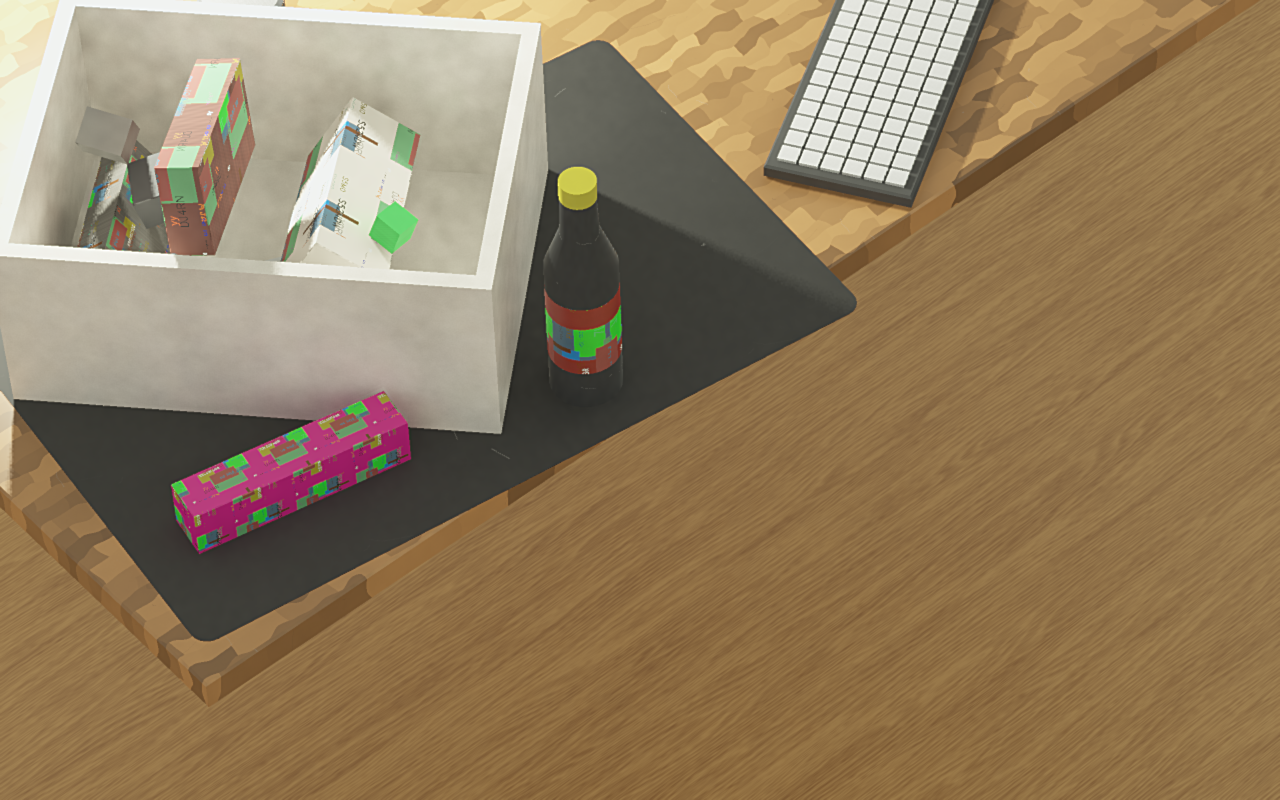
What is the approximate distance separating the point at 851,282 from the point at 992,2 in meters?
0.955

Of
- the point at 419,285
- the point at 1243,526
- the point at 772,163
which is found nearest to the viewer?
the point at 419,285

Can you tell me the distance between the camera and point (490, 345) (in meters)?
3.622

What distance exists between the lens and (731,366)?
3.743 m

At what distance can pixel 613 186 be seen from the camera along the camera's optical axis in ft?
12.737

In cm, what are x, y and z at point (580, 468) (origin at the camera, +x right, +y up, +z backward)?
(-6.2, -7.1, -477.3)

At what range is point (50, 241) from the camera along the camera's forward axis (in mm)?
3767

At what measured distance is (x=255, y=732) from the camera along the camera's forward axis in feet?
14.937

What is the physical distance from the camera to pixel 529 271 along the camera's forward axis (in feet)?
12.519

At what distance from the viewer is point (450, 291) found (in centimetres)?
358.0

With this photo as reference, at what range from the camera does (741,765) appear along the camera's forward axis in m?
4.513

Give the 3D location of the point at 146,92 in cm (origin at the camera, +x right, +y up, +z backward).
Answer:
(-41.5, 25.9, -386.4)

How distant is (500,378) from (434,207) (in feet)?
0.823

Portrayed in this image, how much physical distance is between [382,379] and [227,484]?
0.509 feet

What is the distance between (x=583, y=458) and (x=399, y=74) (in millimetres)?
1033

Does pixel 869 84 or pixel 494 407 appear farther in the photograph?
pixel 869 84

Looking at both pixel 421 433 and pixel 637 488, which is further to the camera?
pixel 637 488
